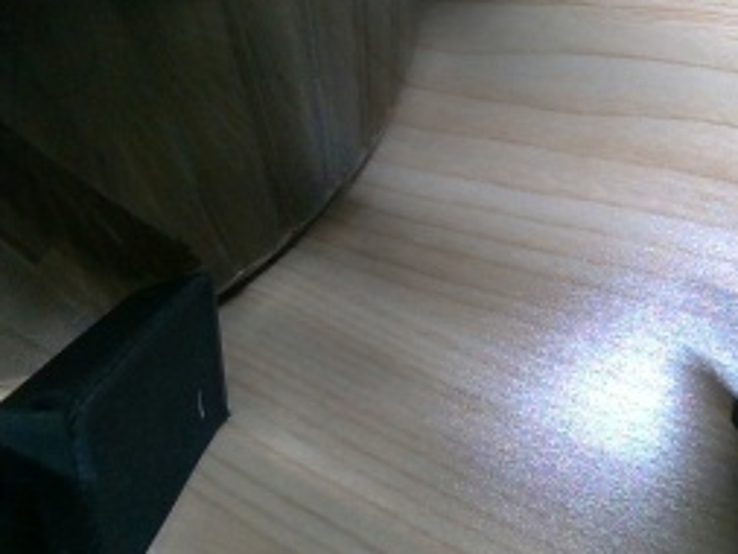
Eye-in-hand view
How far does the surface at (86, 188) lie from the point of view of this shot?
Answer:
Around 8 cm
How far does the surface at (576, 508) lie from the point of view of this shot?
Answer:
Around 9 cm
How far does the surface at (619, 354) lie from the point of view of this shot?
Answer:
Around 10 cm
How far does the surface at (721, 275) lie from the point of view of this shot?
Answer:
Around 11 cm
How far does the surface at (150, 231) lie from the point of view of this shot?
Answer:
Around 8 cm
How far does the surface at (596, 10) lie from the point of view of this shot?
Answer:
Around 14 cm
